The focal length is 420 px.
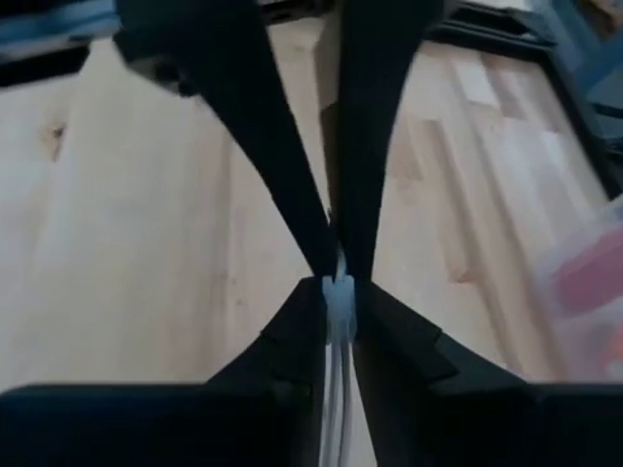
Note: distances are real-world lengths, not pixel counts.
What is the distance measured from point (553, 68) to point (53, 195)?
573 millimetres

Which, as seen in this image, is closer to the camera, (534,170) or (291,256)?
(291,256)

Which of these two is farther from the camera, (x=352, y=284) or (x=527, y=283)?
(x=527, y=283)

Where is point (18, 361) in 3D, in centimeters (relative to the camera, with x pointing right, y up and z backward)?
(-16.8, -7.3, -23.6)

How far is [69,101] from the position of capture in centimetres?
32.9

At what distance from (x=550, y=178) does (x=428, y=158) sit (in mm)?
140

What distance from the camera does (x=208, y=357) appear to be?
0.27 metres

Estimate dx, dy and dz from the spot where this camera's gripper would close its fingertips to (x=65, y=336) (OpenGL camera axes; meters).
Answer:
(-0.155, -0.044, -0.139)

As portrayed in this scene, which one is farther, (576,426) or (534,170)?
(534,170)

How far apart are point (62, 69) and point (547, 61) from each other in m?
0.59

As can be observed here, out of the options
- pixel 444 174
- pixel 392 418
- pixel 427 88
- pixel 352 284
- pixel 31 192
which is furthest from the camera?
pixel 427 88

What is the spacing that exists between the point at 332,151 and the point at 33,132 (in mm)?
298

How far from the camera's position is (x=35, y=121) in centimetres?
31.2

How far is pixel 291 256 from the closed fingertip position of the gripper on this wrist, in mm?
210

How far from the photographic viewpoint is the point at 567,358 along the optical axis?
1.118 feet

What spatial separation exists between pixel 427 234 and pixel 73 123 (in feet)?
0.98

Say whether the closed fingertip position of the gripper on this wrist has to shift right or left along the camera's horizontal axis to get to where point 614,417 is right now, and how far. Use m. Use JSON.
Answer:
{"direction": "right", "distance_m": 0.018}

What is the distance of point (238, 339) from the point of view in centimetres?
27.8

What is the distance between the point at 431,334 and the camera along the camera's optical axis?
7.6cm

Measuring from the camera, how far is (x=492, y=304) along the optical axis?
34.7 centimetres

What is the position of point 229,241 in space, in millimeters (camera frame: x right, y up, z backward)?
(-60, -6, -310)

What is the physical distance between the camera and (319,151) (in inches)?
14.72

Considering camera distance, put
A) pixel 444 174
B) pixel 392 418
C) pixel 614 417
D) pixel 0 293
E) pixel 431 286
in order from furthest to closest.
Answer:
pixel 444 174 → pixel 431 286 → pixel 0 293 → pixel 392 418 → pixel 614 417

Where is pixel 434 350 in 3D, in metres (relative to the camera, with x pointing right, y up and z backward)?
(0.020, -0.019, -0.069)

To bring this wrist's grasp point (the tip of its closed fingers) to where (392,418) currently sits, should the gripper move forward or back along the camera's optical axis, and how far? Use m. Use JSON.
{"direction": "back", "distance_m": 0.034}

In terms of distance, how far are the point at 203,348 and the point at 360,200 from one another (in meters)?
0.20

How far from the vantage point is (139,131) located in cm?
33.4
